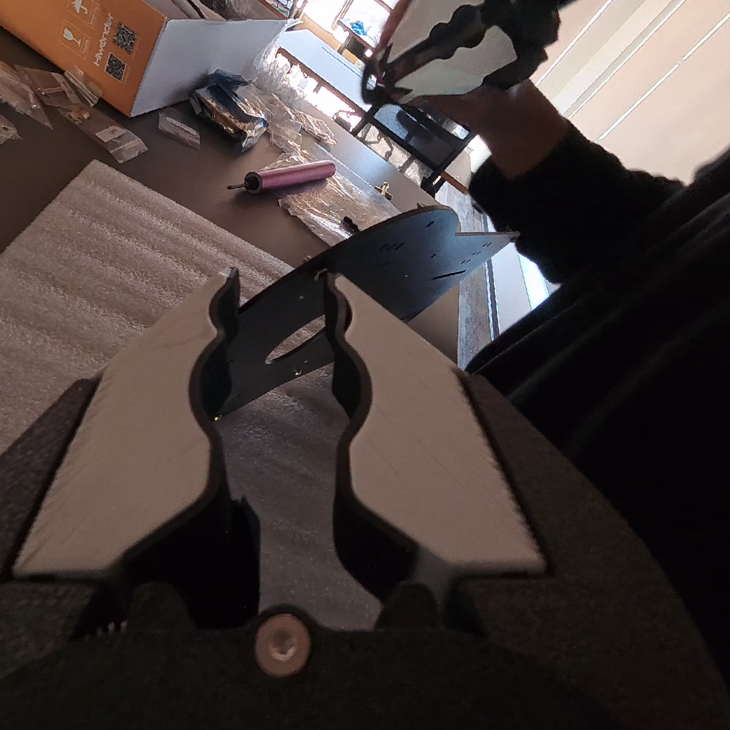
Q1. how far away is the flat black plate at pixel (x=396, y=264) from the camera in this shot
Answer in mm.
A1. About 195 millimetres.

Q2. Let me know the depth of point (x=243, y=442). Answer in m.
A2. About 0.261 metres.

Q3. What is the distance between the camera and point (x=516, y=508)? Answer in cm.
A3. About 7.6 centimetres.

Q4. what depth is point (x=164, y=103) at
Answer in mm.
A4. About 422 millimetres.

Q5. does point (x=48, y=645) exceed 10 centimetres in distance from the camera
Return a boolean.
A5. False

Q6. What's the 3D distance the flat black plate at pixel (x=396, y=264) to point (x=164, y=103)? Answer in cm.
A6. About 36.8 centimetres.

